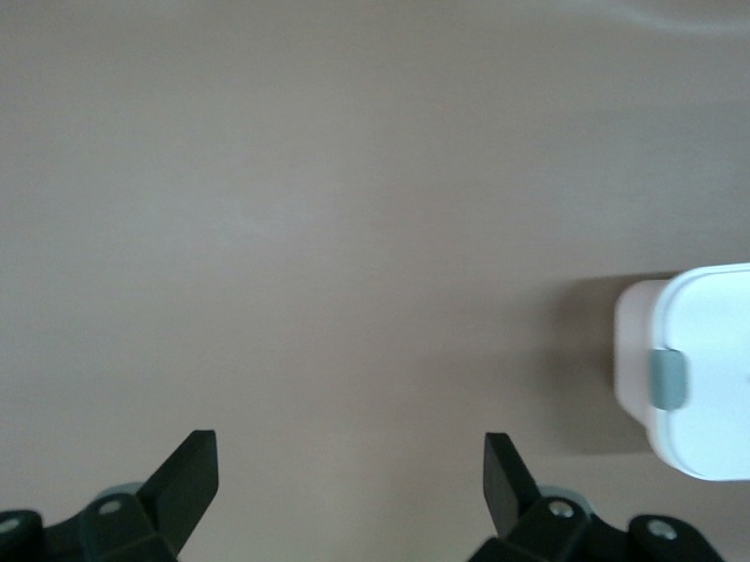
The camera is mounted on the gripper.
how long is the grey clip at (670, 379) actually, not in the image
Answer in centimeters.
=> around 6.9 cm
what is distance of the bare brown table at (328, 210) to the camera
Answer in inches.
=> around 25.2 in
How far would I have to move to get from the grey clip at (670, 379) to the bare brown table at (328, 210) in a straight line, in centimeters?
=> around 46.6 cm
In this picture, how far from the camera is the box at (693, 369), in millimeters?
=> around 492 mm
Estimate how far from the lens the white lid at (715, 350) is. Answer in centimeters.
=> around 49.0 cm
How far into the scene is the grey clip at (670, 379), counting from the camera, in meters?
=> around 0.491 m
